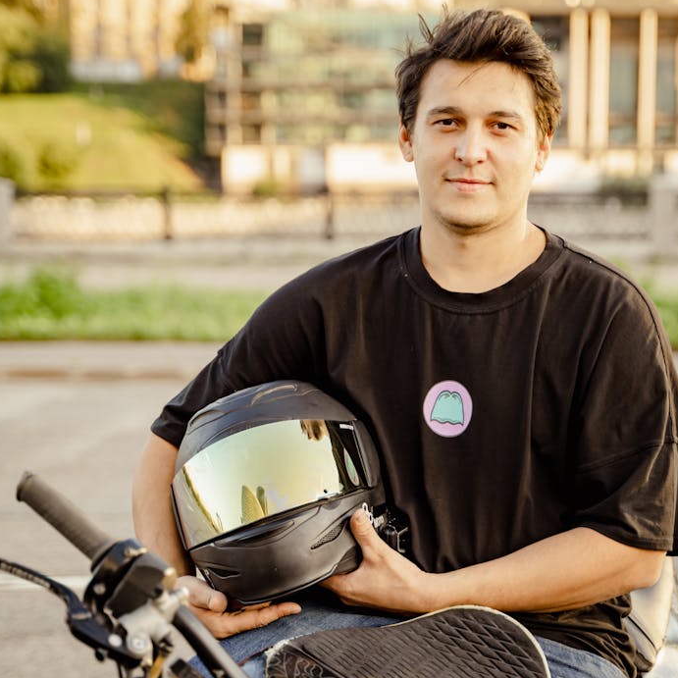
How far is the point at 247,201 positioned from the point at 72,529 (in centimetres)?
2550

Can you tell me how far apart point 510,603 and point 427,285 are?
0.65 metres

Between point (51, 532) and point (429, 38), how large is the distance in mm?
4583

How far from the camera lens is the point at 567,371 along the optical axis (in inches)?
92.4

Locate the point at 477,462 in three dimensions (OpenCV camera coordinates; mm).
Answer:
(266, 238, 2369)

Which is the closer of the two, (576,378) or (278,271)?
(576,378)

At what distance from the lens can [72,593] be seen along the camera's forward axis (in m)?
1.52

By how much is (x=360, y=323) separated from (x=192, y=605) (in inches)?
25.5

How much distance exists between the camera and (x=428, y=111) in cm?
248

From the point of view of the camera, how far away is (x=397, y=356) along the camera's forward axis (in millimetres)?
2459

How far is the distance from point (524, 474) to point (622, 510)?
0.20m

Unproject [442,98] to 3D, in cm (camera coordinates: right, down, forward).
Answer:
(21, -48, 245)

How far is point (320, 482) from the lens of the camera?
7.22 ft

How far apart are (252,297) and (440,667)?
15.4 metres

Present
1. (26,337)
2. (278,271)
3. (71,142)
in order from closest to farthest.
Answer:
(26,337), (278,271), (71,142)

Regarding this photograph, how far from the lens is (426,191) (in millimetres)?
2529

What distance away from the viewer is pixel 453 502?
2370 millimetres

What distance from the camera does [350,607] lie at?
7.67 feet

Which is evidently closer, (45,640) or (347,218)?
(45,640)

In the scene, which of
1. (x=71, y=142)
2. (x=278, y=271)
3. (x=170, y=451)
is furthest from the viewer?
(x=71, y=142)

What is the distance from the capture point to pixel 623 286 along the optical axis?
2401 millimetres

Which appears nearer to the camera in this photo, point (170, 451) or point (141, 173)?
point (170, 451)

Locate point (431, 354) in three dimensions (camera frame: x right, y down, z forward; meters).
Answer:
(0.18, 0.03, 2.41)
